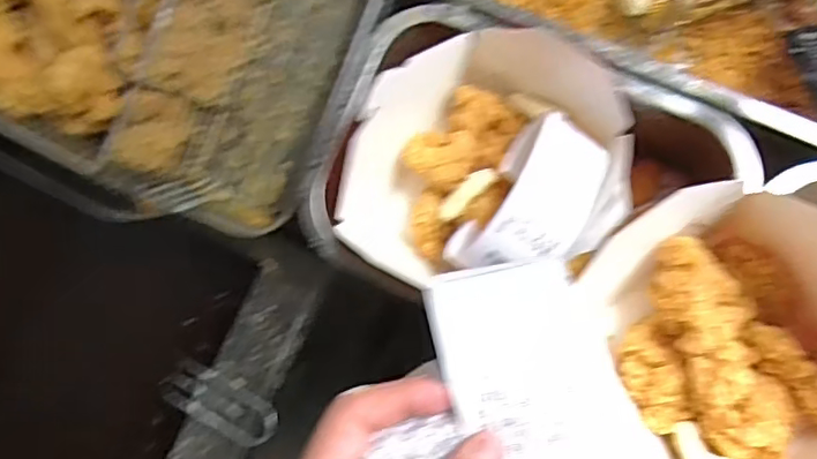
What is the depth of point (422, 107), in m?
0.46
